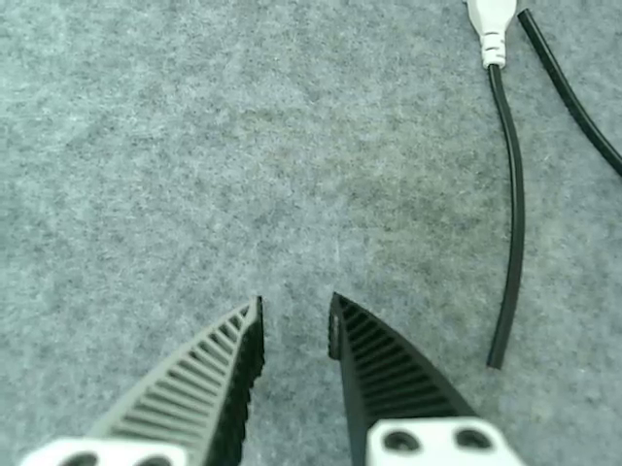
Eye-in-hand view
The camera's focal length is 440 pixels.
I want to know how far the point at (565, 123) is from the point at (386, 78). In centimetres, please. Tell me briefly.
distance from the point at (565, 123) to the point at (386, 78) is roughly 8.2 centimetres
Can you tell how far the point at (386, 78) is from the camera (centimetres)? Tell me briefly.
Along the camera's viewing axis, the point at (386, 78) is 18.7 centimetres out.
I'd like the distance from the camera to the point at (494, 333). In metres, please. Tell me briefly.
Along the camera's viewing axis, the point at (494, 333) is 0.164 metres out.
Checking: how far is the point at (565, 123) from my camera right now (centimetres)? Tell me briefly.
The distance from the camera to the point at (565, 123) is 19.4 centimetres.
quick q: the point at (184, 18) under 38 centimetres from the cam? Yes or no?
yes
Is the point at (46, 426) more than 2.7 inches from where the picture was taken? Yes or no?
yes
